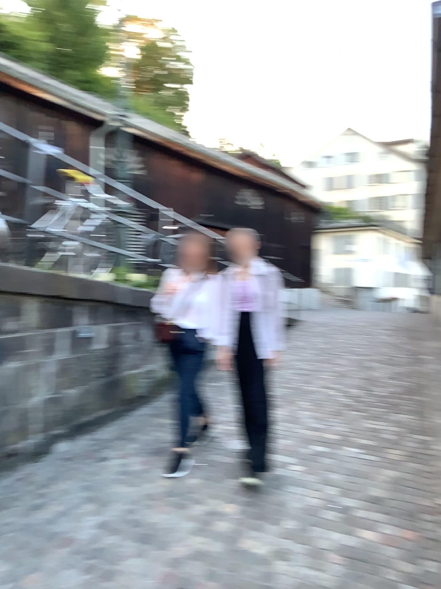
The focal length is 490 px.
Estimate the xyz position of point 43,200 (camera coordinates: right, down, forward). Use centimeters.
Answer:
(-138, -69, 384)

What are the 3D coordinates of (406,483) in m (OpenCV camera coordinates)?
(1.25, 1.30, 3.27)

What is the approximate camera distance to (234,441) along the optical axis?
3936 mm

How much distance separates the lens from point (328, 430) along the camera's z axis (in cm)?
423

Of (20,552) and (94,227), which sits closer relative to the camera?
(20,552)

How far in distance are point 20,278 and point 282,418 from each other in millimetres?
2617

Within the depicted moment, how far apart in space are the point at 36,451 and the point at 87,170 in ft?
7.82

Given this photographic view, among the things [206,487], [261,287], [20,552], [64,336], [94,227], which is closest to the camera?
[20,552]

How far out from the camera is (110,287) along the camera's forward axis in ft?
14.0

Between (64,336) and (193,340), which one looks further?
(64,336)

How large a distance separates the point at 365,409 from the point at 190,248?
247 centimetres

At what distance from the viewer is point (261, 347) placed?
134 inches

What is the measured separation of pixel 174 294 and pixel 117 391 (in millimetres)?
1452

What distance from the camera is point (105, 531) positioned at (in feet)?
8.68

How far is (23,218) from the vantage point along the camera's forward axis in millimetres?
3611

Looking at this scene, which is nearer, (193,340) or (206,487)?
(206,487)

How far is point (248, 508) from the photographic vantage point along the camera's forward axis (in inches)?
114

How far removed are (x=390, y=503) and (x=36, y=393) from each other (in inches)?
98.6

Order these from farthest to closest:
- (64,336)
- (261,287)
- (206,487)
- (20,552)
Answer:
(64,336)
(261,287)
(206,487)
(20,552)

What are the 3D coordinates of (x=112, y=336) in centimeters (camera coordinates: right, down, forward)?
(-98, 44, 447)

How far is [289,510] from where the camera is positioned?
2.88 metres

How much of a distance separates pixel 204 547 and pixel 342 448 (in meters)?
1.67

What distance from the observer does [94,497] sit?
3.01m
